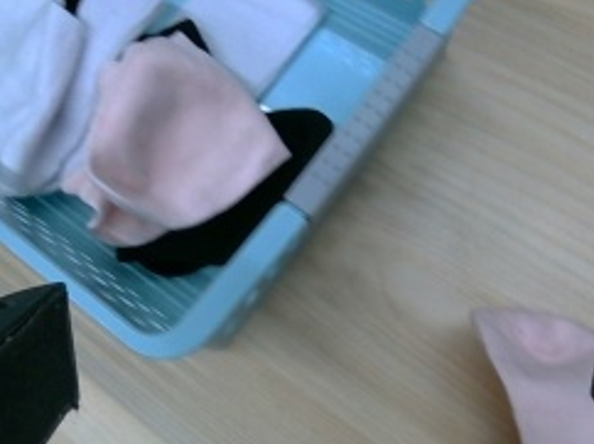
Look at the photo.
width check, the pale pink cloth at [185, 145] vs 49 millimetres: is it wider
[a] Yes
[b] No
-> a
What's the depth to the pale pink cloth at [185, 145]?
[a] 438 millimetres
[b] 806 millimetres
[c] 238 millimetres
[d] 1483 millimetres
-> c
